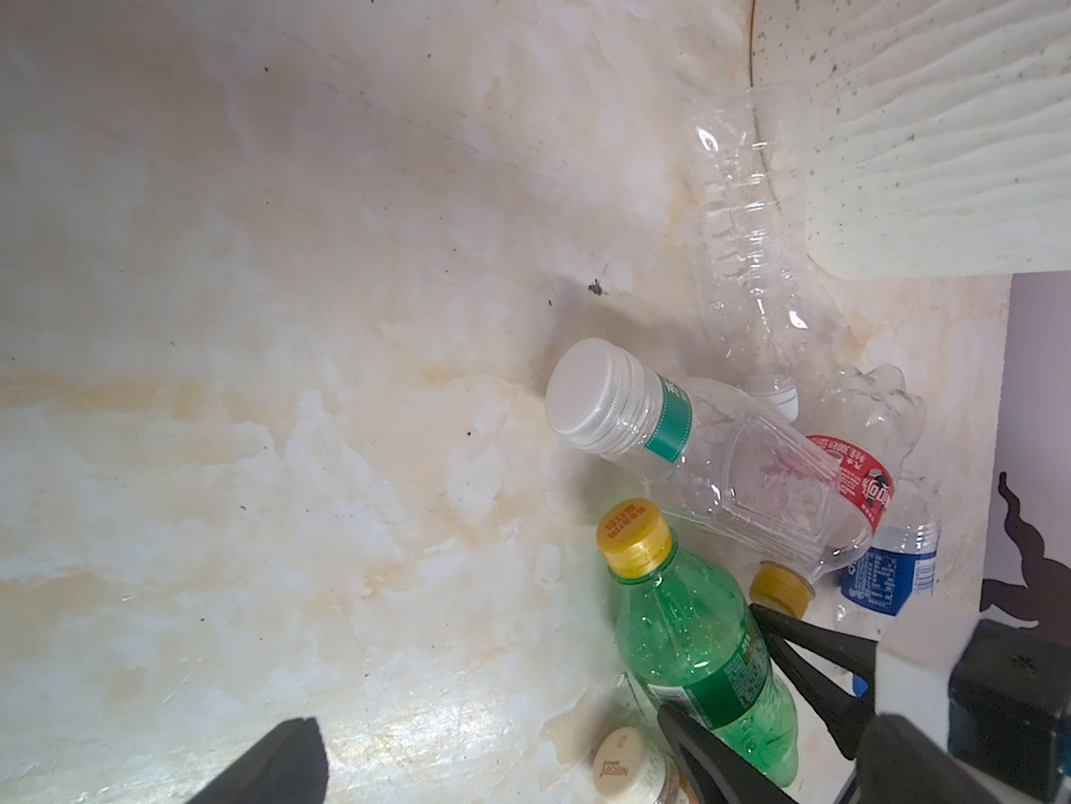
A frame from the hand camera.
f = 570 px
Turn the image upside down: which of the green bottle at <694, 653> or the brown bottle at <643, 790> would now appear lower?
the green bottle

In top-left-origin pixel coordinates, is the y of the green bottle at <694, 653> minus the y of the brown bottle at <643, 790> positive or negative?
negative

